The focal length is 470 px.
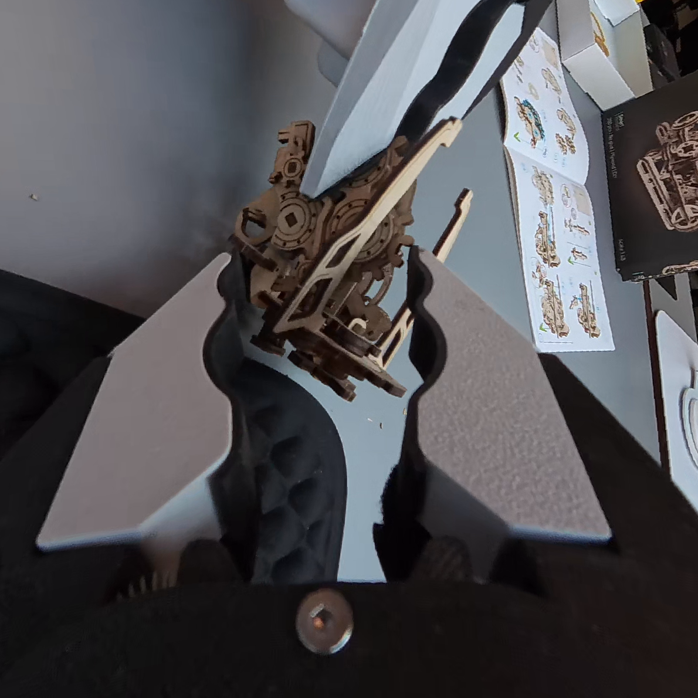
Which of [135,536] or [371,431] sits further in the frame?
[371,431]

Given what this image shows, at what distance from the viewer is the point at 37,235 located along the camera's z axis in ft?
0.440

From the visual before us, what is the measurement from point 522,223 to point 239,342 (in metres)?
0.286

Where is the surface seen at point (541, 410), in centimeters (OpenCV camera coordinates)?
(3.2, 0.9, 8.3)

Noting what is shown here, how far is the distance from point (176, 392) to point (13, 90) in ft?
0.399

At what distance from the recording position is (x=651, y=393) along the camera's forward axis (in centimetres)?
47.4

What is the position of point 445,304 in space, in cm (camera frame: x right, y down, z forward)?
(2.2, -1.1, 10.7)

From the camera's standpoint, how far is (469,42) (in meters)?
0.147

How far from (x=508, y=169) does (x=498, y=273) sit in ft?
0.295

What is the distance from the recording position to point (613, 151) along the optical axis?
1.580 feet

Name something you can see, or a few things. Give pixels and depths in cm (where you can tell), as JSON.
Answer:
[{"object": "small white box", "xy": [603, 45]}, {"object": "model", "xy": [329, 264], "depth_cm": 13.0}, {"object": "open instruction booklet", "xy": [555, 203], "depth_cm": 37.5}]

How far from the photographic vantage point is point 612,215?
471 millimetres

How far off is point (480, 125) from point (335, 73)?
0.191 metres

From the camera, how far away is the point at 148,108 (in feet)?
0.522

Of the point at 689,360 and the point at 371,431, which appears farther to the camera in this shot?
the point at 689,360

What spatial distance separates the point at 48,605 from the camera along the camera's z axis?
5.8cm

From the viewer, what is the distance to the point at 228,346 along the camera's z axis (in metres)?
0.105
